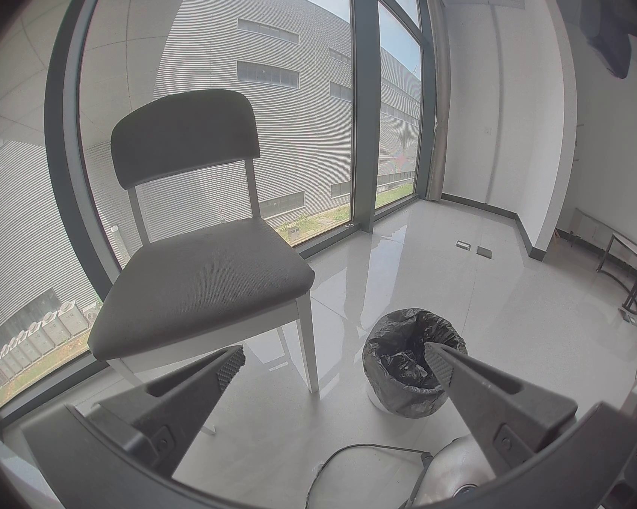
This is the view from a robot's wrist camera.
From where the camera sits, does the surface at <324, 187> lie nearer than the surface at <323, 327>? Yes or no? No
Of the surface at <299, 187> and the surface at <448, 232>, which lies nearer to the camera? The surface at <299, 187>
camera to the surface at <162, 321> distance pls Around 214 mm
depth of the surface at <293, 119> Around 880 mm
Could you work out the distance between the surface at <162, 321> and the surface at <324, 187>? Around 1147 mm
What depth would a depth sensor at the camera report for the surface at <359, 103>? Around 1071 mm
